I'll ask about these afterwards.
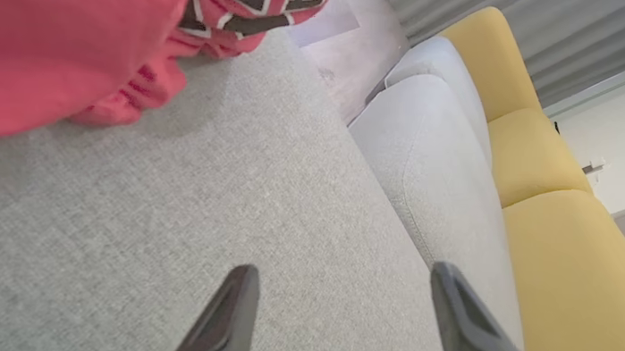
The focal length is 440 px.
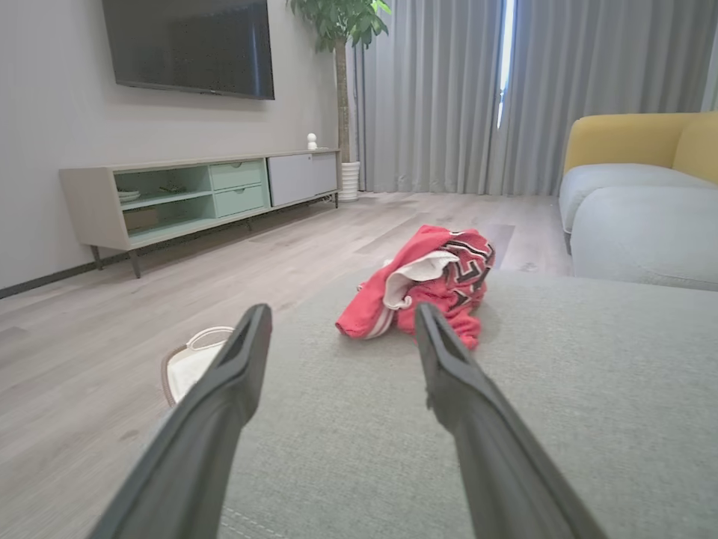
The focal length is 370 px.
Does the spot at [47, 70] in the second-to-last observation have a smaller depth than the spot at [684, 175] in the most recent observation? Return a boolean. True
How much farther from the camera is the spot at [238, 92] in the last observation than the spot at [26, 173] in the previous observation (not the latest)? 222.2 cm.
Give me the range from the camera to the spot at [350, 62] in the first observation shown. 194.9 cm.
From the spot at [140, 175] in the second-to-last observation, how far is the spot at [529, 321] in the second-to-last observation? 110.9 cm.
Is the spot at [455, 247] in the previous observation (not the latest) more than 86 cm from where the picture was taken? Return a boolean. False
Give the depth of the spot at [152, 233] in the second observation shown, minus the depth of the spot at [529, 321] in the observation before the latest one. 72.8 cm.
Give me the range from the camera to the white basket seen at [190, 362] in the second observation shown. 75.1 cm.
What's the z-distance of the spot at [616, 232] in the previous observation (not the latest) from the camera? 126.2 cm.
